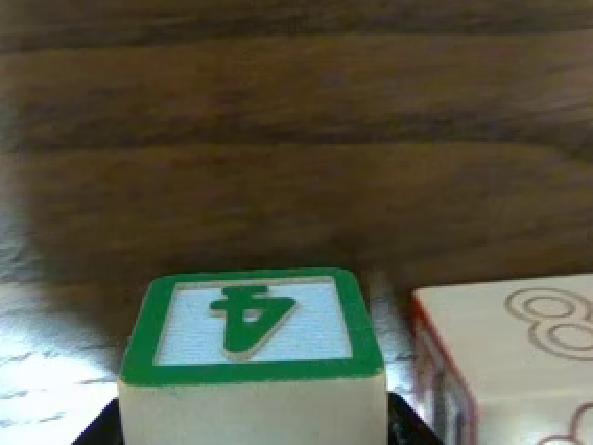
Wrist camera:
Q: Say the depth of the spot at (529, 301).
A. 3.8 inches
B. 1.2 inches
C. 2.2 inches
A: A.
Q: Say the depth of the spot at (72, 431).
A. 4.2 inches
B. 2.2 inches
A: A.
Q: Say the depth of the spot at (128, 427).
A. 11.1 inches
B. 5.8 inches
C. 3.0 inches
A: C.
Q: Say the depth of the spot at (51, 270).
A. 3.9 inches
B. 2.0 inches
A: A.
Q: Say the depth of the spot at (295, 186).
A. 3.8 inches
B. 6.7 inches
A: A.
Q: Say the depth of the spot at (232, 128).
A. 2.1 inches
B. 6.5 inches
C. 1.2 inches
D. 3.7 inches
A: D.
